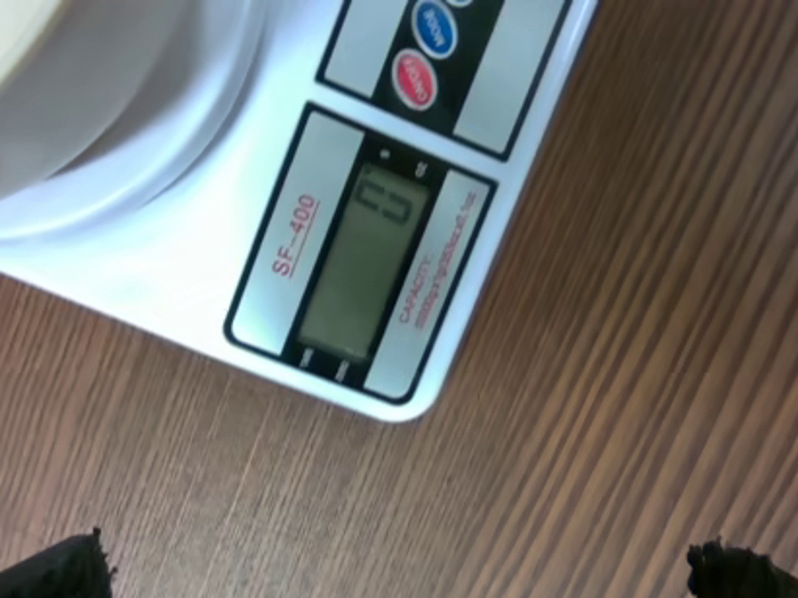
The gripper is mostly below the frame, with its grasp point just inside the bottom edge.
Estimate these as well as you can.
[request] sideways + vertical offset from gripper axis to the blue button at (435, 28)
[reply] 6 millimeters to the right, then 76 millimeters up
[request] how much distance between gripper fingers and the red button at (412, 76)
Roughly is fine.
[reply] 129 millimeters
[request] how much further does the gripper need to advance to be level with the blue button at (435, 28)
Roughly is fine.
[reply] 116 millimeters
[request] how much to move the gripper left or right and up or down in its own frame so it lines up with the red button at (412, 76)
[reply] 1 millimeter to the left, then 64 millimeters up
